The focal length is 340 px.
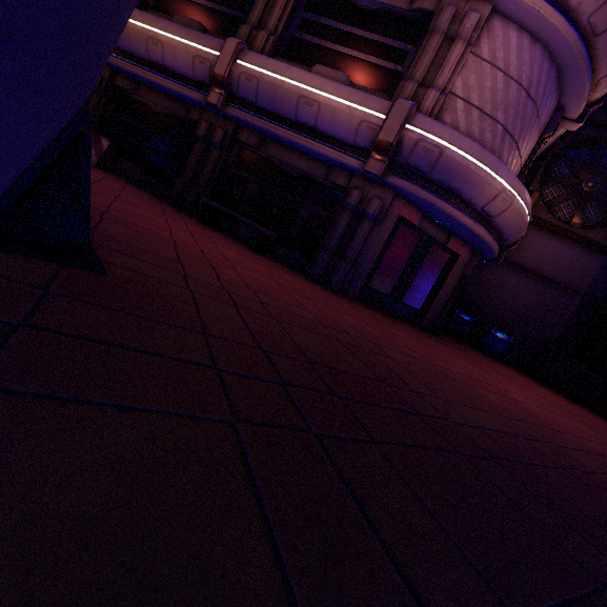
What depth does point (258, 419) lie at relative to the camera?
162cm

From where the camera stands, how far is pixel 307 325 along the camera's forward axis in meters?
3.85

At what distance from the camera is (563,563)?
1.70 m

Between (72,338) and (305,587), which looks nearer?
(305,587)

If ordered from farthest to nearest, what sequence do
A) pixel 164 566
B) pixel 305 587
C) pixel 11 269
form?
1. pixel 11 269
2. pixel 305 587
3. pixel 164 566

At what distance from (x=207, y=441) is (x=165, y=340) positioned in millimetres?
794

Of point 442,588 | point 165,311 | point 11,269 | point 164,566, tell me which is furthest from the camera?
point 165,311

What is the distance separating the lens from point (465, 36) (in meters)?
7.73

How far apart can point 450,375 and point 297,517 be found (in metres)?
4.74

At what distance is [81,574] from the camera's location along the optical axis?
2.45 ft

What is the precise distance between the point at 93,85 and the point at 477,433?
3.64 m

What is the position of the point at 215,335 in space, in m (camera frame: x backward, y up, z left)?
(-2.32, -0.21, 0.60)

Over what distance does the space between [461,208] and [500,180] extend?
1.02 metres

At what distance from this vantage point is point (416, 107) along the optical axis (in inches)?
297

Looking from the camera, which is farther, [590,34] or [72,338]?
[590,34]

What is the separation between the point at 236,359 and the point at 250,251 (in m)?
6.34

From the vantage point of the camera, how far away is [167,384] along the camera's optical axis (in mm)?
1533

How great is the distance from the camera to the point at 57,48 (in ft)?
3.25

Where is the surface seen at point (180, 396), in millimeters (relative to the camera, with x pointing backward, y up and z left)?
(-1498, -404, 540)

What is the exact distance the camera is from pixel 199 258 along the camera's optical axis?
451cm

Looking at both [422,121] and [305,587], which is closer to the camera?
[305,587]

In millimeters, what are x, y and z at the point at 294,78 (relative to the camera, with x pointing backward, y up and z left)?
(-8186, 5586, 233)

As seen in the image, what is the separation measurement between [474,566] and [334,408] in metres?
0.98
